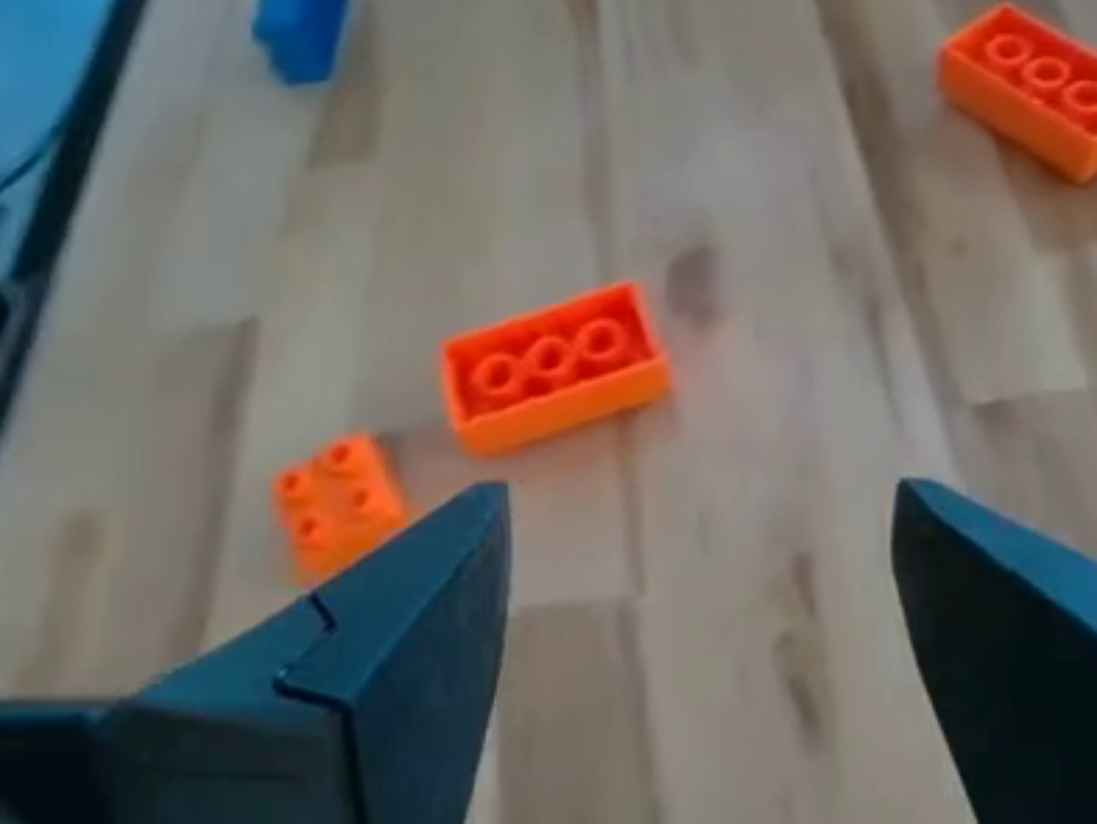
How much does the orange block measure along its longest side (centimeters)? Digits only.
6.4
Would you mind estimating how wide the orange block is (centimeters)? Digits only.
3.7
